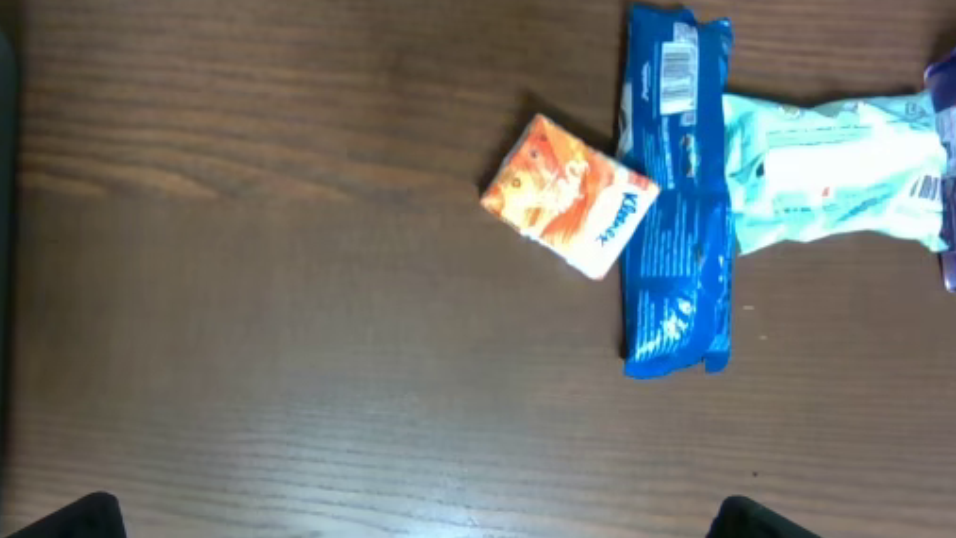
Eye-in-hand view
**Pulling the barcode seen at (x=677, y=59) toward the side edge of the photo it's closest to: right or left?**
Right

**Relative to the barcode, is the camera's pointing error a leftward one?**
Yes

